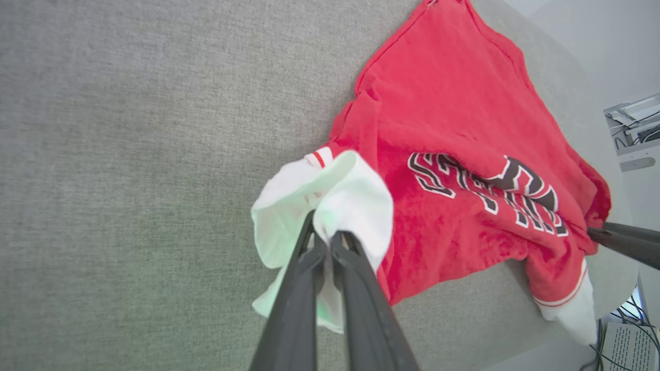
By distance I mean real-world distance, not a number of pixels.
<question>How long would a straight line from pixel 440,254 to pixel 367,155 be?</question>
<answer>3.0 inches or so.</answer>
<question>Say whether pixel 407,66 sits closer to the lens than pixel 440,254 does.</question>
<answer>no</answer>
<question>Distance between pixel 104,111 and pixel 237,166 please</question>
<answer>Just about 2.6 inches.</answer>
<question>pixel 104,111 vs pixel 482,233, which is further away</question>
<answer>Pixel 482,233, I'd say.</answer>
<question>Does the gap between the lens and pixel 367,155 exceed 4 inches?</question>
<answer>yes</answer>
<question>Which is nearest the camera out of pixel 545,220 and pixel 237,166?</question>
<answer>Pixel 237,166 is in front.</answer>
